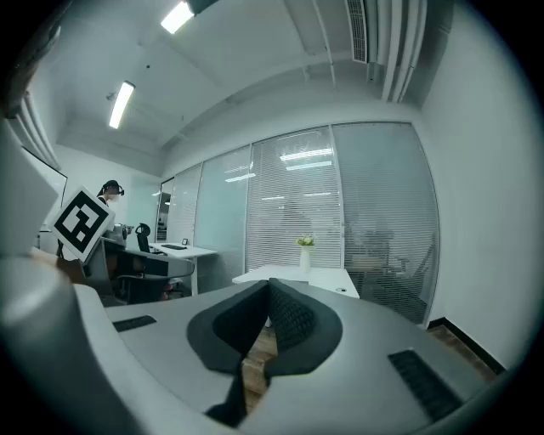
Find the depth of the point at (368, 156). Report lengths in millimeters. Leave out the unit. 1079
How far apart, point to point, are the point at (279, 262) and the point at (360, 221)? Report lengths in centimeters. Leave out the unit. 90.7
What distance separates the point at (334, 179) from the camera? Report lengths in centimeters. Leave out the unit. 120.2
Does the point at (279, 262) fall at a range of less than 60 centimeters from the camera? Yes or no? no
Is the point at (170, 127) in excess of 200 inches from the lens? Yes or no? no
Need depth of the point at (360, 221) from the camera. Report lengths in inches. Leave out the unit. 41.7
